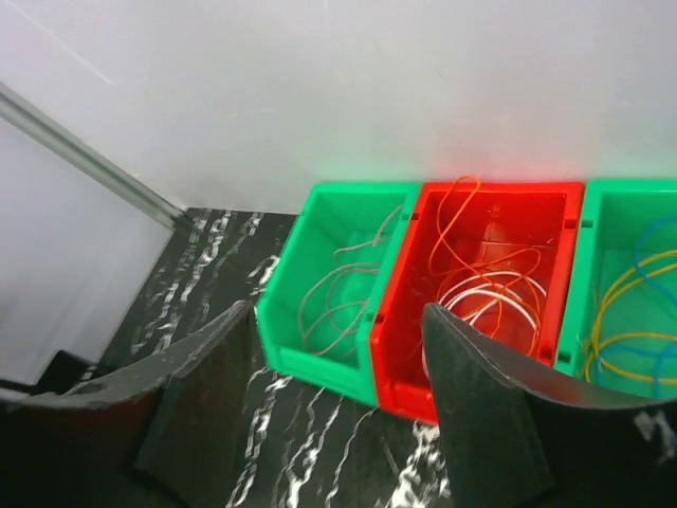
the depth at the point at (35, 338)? Around 57.7 cm
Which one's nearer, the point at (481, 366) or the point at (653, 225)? The point at (481, 366)
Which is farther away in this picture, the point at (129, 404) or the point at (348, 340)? The point at (348, 340)
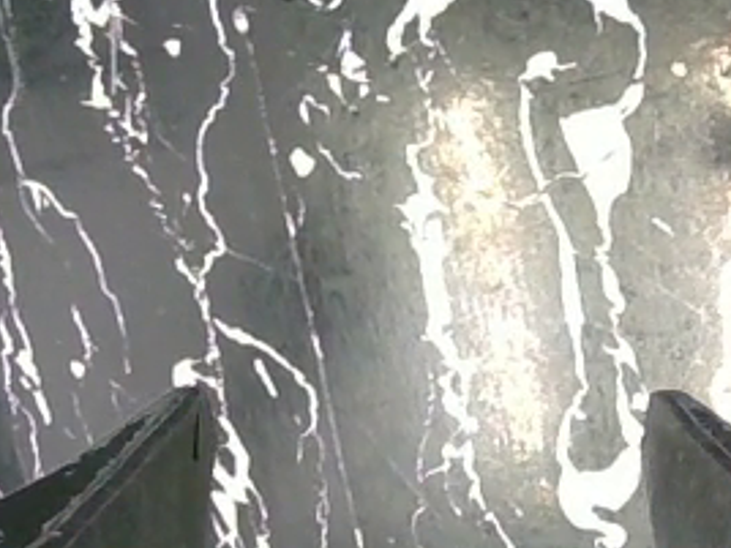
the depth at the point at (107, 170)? Around 30.7 cm
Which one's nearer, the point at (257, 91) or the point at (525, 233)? The point at (525, 233)
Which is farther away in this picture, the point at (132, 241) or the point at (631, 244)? The point at (132, 241)
